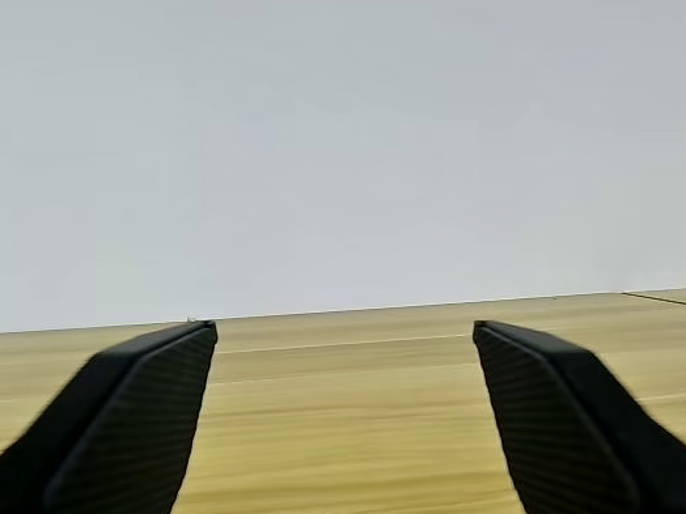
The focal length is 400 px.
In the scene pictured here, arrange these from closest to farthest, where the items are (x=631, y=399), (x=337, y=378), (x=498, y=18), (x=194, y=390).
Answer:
(x=631, y=399) < (x=194, y=390) < (x=337, y=378) < (x=498, y=18)

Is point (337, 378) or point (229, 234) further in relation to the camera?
point (229, 234)

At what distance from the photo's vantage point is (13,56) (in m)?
0.633

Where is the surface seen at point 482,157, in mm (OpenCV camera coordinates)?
(225, -159, 659)

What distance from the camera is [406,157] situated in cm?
66.1

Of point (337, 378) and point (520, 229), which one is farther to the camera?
point (520, 229)

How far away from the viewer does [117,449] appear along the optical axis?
60 millimetres

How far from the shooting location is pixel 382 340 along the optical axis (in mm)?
528

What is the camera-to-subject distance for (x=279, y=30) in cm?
63.4

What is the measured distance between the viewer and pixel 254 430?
0.308 meters

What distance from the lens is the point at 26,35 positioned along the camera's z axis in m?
0.630

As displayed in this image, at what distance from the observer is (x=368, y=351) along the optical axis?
0.486 metres

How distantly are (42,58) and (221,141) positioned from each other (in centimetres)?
29.0

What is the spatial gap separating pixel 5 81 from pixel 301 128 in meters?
0.459

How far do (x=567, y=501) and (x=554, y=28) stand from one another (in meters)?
0.731

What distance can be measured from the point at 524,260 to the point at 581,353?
2.209 ft

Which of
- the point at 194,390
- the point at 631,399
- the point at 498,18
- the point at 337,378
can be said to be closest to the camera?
the point at 631,399

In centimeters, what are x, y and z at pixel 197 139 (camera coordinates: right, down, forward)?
(-23.2, -18.5, 65.5)

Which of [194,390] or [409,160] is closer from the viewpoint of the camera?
[194,390]

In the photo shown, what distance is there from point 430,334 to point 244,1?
1.828 ft

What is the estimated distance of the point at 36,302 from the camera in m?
0.686

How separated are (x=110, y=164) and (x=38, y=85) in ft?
0.497

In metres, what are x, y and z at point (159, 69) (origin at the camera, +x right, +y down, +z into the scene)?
(-0.281, -0.284, 0.642)
